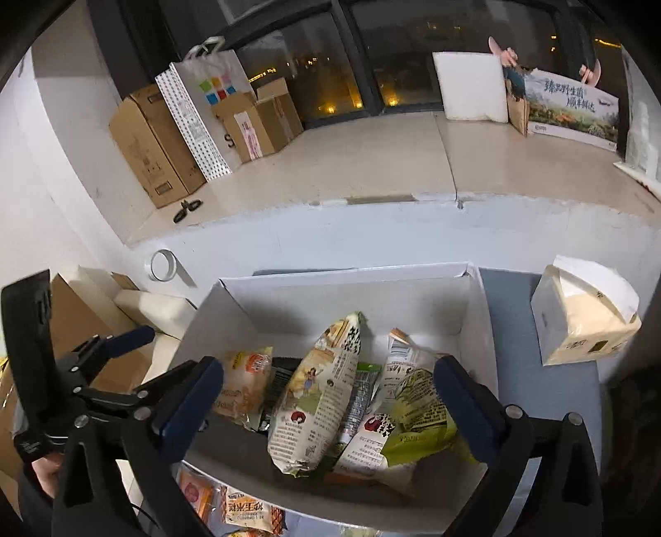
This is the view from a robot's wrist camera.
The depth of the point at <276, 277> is 0.26 metres.
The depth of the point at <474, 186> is 0.26 metres.
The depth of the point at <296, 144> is 0.62 metres.
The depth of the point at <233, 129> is 0.58 metres.
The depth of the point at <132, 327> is 1.00 metres.
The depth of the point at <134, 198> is 0.65 metres.
